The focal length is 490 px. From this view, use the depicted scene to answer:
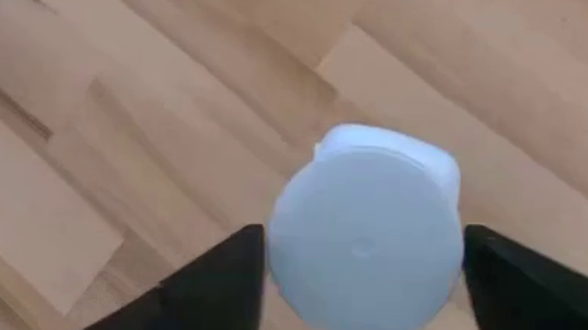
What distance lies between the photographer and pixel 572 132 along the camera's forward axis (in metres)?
0.171

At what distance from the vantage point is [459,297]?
0.178 metres

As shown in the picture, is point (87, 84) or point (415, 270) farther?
point (87, 84)

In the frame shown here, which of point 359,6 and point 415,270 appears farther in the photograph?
point 359,6

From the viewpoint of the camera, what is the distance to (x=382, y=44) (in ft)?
0.611

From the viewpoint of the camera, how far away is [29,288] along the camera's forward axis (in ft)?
0.708

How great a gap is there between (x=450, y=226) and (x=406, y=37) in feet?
0.341

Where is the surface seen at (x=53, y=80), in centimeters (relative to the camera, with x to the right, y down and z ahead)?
(-10.2, -3.6, 21.5)

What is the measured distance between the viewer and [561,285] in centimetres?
7.4

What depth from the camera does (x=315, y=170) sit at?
0.346 ft

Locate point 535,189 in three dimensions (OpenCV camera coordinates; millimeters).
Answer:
(87, 9, 173)

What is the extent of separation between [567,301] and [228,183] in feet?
0.478

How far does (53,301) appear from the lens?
0.213 m

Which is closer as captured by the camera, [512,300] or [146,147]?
[512,300]

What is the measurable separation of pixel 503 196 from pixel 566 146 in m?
0.028

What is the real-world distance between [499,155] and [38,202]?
7.40 inches

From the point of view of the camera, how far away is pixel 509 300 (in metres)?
0.084

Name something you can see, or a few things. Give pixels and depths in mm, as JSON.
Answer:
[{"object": "white-capped bottle", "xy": [364, 255], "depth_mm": 103}]
